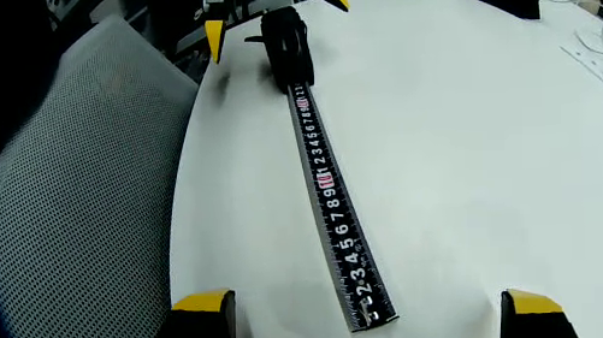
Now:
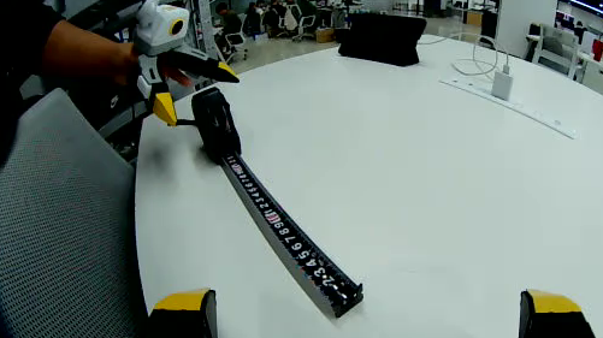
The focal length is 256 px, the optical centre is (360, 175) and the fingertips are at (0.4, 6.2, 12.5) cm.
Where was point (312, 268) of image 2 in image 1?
[350, 266]
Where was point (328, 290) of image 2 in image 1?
[359, 301]
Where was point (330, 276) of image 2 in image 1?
[368, 283]
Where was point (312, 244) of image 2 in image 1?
[360, 233]
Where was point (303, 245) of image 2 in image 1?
[350, 231]
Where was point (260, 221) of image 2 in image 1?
[309, 181]
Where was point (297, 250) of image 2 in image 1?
[341, 235]
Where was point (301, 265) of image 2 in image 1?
[339, 258]
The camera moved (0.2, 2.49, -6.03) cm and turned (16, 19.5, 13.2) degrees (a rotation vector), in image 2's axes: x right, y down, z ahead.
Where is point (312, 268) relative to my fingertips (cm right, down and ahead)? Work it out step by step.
Same point in image 1: (350, 266)
Lens distortion: small
Without the rotation = (350, 266) rotated by (-16, -19.5, -13.2) degrees = (285, 379)
Shift in y = 379 - 268 = 111 px
Pixels from centre = 379 - 175 = 204 px
Depth = (focal length * move down - pixels from centre * move ahead) / shift = (256 * 2.49 - 204 * (-6.03)) / 111 = (637.44 - (-1230.12)) / 111 = 1867.56 / 111 = 16.8 cm
Right of the camera ~ -3.4 cm
Down from the camera ~ 6.5 cm
From the fingertips = (right, down, depth) - fingertips = (-3.4, 6.5, 16.8) - (0.4, 6.2, 12.5) = (-3.8, 0.3, 4.3) cm
Between the fingers? no
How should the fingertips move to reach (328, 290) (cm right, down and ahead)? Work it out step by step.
Same point in image 1: (359, 301)
Lens distortion: small
Without the rotation = (359, 301) rotated by (-16, -19.5, -13.2) degrees = (306, 424)
Shift in y = 424 - 290 = 134 px
Pixels from centre = 424 - 175 = 249 px
Depth = (focal length * move down - pixels from centre * move ahead) / shift = (256 * 2.49 - 249 * (-6.03)) / 134 = (637.44 - (-1501.47)) / 134 = 2138.91 / 134 = 16.0 cm
Right of the camera ~ -2.2 cm
Down from the camera ~ 7.8 cm
From the fingertips = (right, down, depth) - fingertips = (-2.2, 7.8, 16.0) - (0.4, 6.2, 12.5) = (-2.6, 1.6, 3.5) cm
Between the fingers? no
